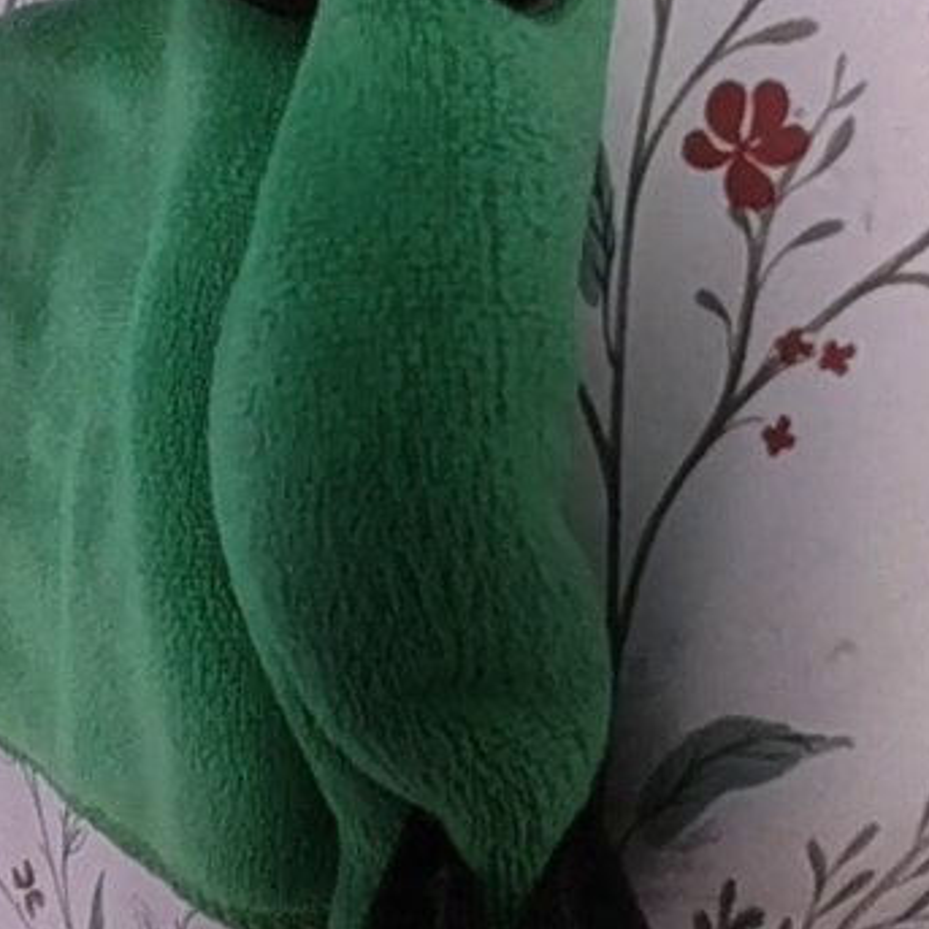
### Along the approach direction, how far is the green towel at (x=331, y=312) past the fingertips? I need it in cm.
1.3cm more.

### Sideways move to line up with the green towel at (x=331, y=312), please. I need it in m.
My estimate is 0.016m to the left.

